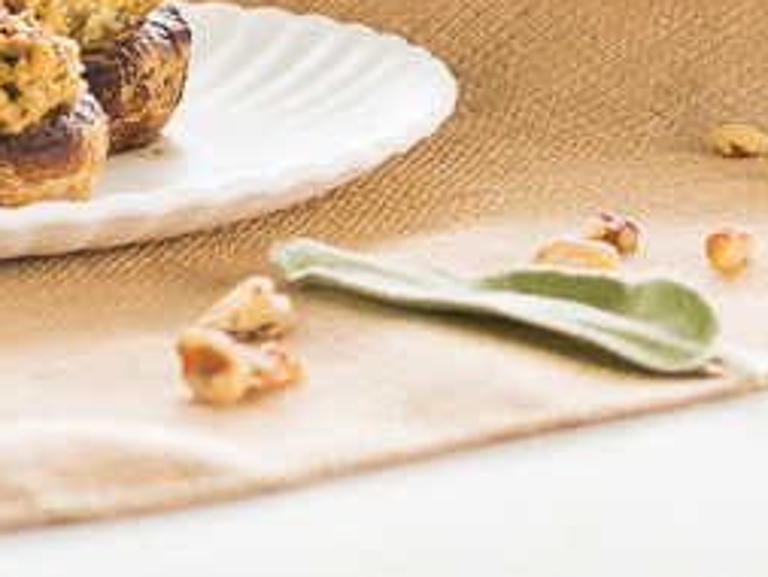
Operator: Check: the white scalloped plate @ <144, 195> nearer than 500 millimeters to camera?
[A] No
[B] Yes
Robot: A
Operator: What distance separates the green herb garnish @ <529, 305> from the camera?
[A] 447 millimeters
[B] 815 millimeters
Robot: B
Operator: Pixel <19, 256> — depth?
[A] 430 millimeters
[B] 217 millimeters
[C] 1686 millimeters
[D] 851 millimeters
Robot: D
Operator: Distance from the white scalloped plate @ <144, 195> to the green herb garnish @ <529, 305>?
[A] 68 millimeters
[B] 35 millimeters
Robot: A
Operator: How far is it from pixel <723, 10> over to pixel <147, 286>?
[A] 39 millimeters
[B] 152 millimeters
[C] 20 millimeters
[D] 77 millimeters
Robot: B
